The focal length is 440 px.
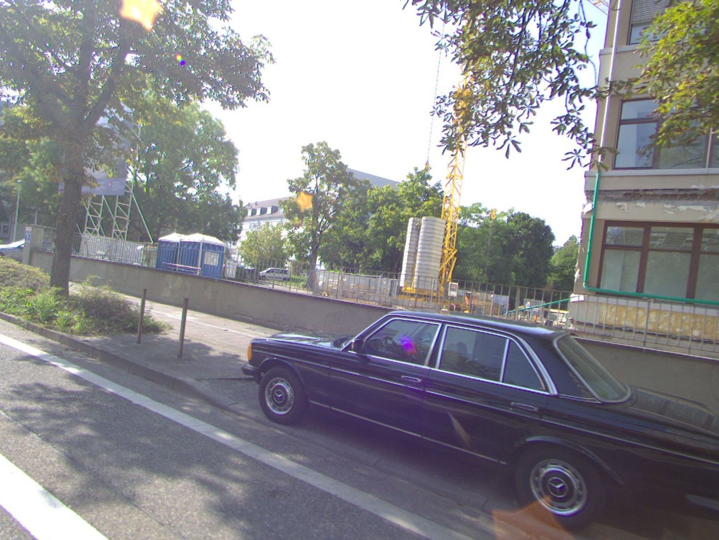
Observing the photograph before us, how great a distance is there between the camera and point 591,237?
1591 centimetres

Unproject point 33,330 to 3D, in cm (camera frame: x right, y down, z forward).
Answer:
(-586, 104, 767)

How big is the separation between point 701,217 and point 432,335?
14526mm

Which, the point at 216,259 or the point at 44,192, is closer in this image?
the point at 216,259

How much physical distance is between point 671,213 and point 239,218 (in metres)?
33.5

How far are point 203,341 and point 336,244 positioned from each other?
35.1 meters

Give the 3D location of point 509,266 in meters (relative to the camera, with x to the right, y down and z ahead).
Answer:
(21.47, -0.53, 64.93)

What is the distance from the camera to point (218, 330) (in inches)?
391

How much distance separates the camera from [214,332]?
9578 millimetres

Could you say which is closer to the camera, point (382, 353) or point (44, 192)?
point (382, 353)

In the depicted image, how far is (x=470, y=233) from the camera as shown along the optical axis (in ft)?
210

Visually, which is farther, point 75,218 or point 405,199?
point 405,199

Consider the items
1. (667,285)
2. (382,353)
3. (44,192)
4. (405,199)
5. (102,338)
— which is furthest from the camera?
(405,199)

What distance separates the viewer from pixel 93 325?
310 inches

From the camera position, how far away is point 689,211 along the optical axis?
14.7m

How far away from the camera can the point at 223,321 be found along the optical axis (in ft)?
37.4

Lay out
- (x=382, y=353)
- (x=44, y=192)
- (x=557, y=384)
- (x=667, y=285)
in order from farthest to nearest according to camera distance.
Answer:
(x=44, y=192), (x=667, y=285), (x=382, y=353), (x=557, y=384)

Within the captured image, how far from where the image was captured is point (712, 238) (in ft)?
51.9

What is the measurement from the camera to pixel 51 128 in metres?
8.81

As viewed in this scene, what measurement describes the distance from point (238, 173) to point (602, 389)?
129 feet

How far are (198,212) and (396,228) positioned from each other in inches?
691

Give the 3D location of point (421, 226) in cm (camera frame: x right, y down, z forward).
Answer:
(455, -305, 3302)

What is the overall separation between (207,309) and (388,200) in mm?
28267
